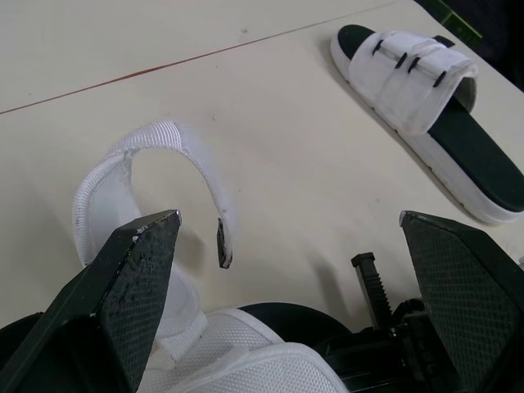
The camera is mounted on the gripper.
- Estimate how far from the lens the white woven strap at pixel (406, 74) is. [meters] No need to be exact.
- 0.30 meters
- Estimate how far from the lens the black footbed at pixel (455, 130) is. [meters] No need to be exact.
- 0.32 meters
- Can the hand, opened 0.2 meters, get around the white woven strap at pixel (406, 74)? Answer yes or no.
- Yes
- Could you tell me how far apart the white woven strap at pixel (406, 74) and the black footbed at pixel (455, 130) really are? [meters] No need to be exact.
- 0.08 meters
